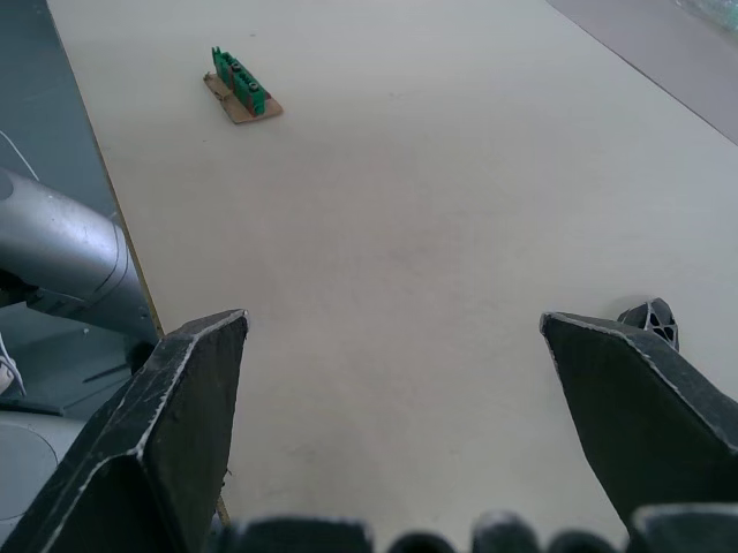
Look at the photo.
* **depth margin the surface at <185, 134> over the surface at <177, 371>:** 174 millimetres.
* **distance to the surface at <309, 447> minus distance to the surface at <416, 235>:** -67 millimetres.
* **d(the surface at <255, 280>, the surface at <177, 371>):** 131 millimetres.
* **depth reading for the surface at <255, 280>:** 197 millimetres.
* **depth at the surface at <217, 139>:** 243 millimetres.
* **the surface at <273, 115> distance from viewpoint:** 261 millimetres.
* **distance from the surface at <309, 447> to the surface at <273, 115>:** 186 millimetres.
